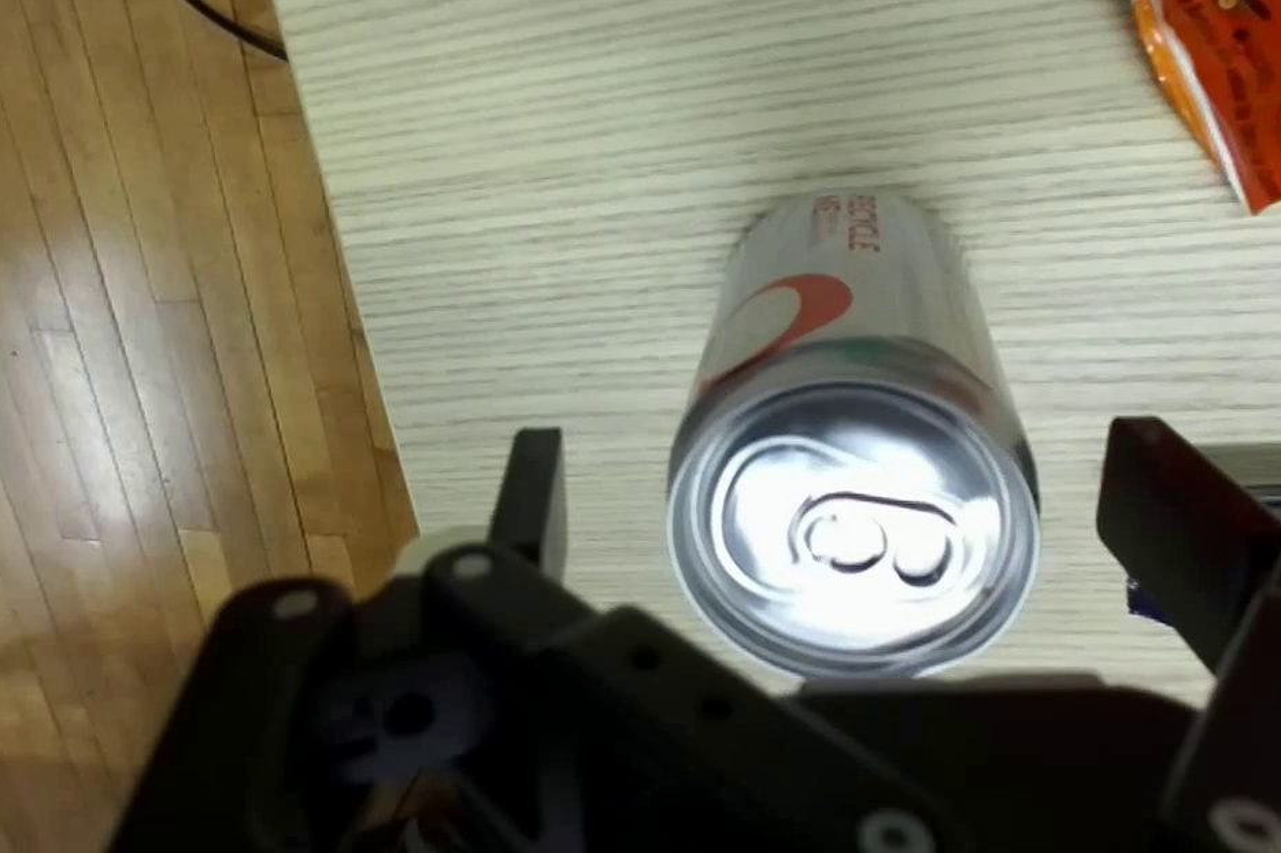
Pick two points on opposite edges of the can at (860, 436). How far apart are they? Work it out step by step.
Physical size ≈ 5.0 cm
Endpoints: (676, 436), (1024, 436)
Size in the image = 1024 - 676 = 348 px
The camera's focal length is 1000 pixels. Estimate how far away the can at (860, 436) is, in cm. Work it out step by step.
Distance = focal length · physical size / size in the image = 1000 · 5.0 / 348 = 14.4 cm
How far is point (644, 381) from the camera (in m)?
0.261
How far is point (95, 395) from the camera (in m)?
1.236
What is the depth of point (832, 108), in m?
0.225
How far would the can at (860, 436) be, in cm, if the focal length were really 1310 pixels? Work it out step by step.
Distance = focal length · physical size / size in the image = 1310 · 5.0 / 348 = 18.8 cm
